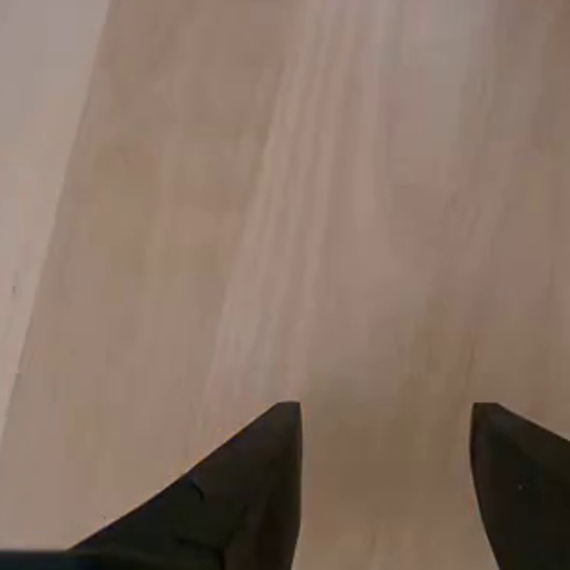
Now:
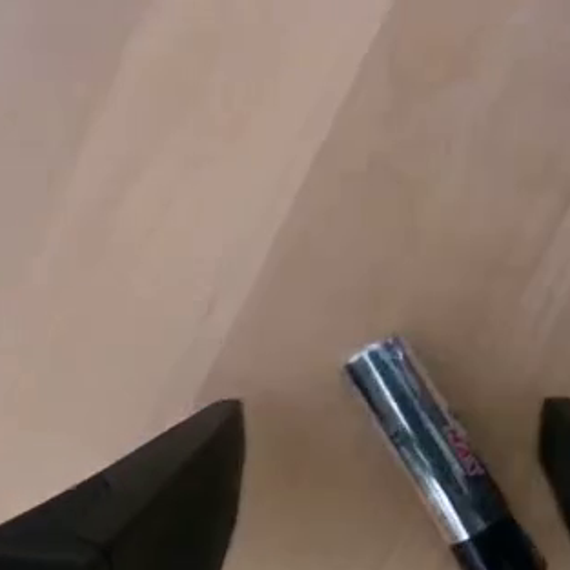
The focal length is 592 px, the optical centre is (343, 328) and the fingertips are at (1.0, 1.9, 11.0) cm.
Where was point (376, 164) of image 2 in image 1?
[116, 148]
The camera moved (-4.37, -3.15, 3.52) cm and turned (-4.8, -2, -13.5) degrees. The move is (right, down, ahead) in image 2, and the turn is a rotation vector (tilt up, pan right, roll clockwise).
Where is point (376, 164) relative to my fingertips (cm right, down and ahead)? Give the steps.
Same point in image 1: (116, 148)
Lens distortion: small
With the camera's turn undone = (116, 148) rotated by (4.8, 2, 13.5) degrees = (187, 48)
Shift in x = 187 - 376 = -189 px
Pixels from centre = 187 - 343 = -156 px
Depth = (focal length * move right - pixels from centre * move ahead) / shift = (592 * (-4.37) - (-156) * 3.52) / (-189) = (-2587.04 - (-549.12)) / (-189) = -2037.92 / (-189) = 10.8 cm
Right of the camera = (x - centre x) * depth / focal length = (376 - 343) * 10.8 / 592 = 0.6 cm
Down from the camera = (y - centre y) * depth / focal length = (164 - 328) * 10.8 / 592 = -3.0 cm
From the fingertips = (right, down, depth) - fingertips = (0.6, -3.0, 10.8) - (1.0, 1.9, 11.0) = (-0.4, -4.9, -0.2) cm
If I closed now, would that point be between the fingertips? no
